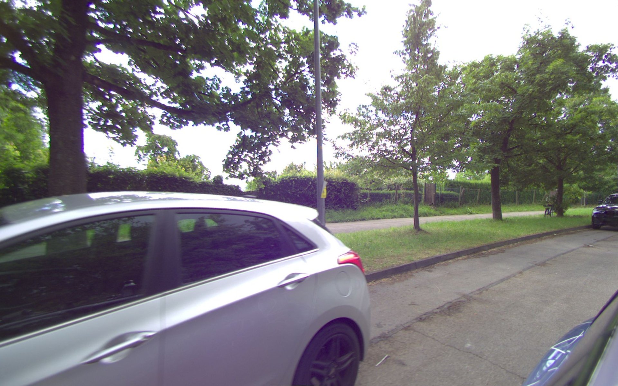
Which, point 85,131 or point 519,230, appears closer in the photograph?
point 85,131

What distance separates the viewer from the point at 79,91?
4.85m

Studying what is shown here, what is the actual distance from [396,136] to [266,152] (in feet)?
13.4

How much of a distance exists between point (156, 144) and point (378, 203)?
16639 mm

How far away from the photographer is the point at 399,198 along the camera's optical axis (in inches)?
884

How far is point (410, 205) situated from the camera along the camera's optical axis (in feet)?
72.0

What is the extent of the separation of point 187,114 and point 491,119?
1150cm

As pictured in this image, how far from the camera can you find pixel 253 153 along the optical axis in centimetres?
791

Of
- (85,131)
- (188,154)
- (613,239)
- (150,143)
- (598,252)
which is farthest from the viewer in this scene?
(150,143)

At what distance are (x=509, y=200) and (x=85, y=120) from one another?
34.3m

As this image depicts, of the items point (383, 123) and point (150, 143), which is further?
point (150, 143)

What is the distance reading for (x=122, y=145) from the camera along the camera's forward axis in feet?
21.5

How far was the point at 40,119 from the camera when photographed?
385 inches

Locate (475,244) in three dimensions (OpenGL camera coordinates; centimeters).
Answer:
(448, -141, -839)

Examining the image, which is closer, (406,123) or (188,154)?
(406,123)

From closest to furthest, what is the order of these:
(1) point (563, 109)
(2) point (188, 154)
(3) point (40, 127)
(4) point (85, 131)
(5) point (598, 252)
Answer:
(4) point (85, 131), (5) point (598, 252), (3) point (40, 127), (1) point (563, 109), (2) point (188, 154)

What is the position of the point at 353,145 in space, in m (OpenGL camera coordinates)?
(1.43, 1.24, -9.38)

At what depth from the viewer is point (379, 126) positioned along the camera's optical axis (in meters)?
12.2

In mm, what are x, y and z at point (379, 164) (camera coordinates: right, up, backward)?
(2541, 799, -10872)

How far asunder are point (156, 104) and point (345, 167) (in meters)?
7.49

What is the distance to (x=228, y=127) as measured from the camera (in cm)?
732

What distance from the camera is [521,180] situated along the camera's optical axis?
19.7 metres

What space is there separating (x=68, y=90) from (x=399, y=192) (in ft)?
67.2
